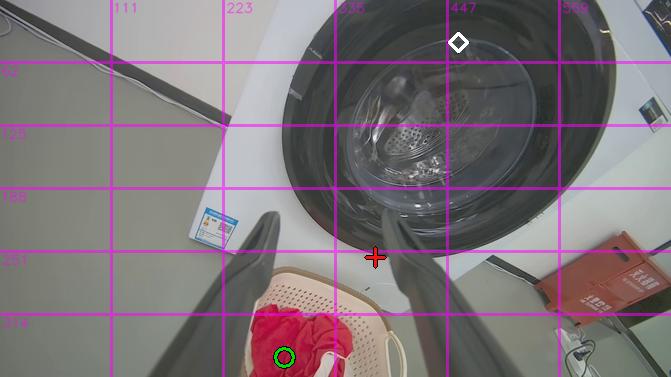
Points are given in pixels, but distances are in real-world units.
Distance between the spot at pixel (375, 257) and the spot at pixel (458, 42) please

around 19 inches

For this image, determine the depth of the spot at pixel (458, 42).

around 14 inches

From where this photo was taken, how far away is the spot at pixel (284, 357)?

around 20 inches

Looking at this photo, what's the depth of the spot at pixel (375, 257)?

around 25 inches

